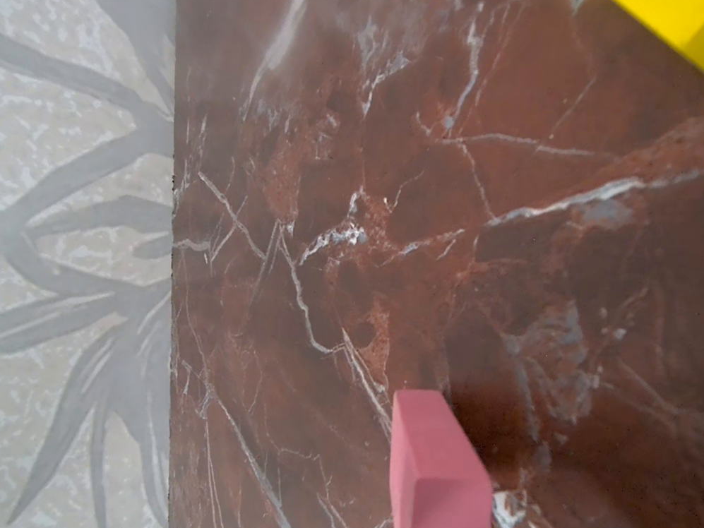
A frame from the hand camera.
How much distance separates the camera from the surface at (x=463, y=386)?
5.4 in
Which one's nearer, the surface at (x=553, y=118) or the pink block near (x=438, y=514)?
the pink block near (x=438, y=514)
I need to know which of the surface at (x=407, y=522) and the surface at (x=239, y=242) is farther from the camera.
the surface at (x=239, y=242)
